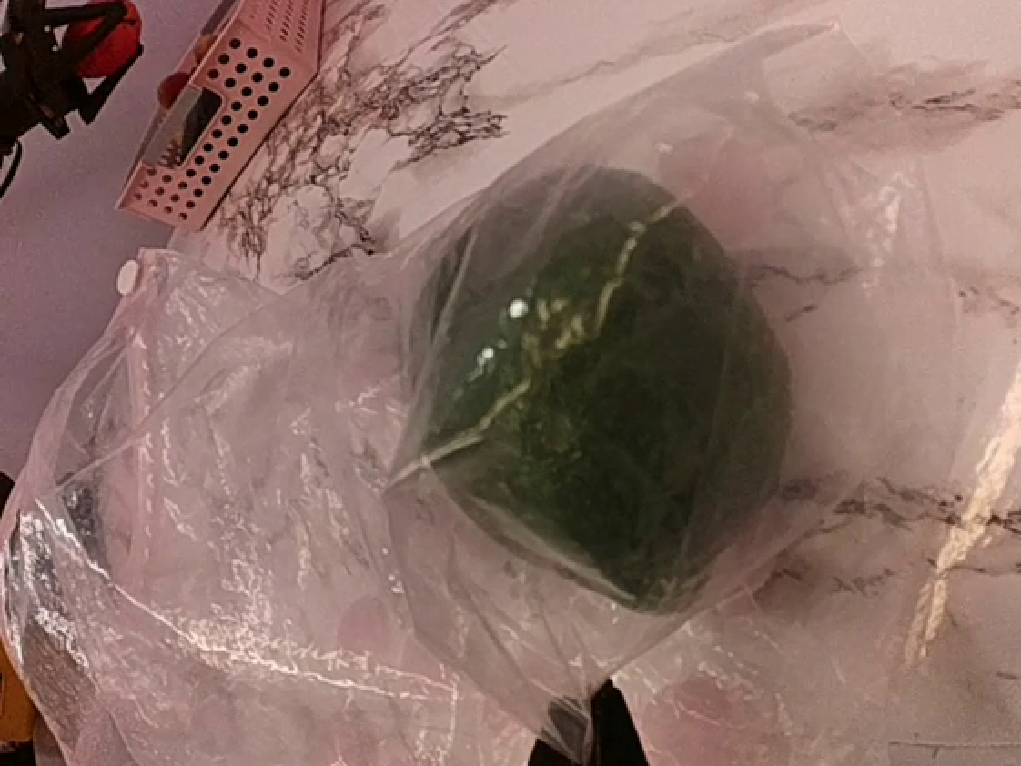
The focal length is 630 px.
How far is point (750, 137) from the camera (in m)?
0.15
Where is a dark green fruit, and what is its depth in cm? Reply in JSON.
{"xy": [605, 381], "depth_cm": 8.8}
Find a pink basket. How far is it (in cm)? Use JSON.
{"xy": [261, 62], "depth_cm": 37.6}
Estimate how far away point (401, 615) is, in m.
0.17
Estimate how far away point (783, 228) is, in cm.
13.5
